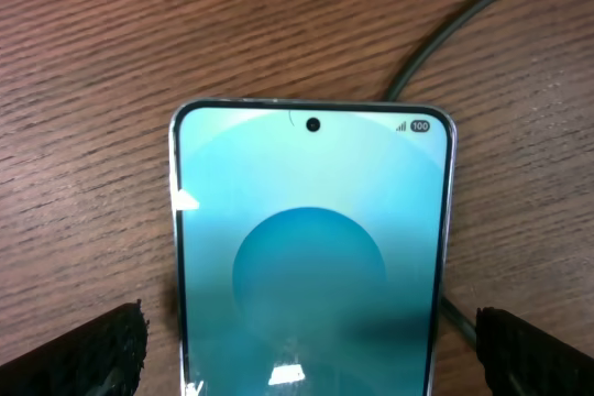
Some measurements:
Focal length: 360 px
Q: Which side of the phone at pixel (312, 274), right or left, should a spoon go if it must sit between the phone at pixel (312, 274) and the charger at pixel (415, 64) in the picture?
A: Right.
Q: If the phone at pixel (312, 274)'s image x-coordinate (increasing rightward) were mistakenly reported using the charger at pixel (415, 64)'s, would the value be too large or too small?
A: Too large.
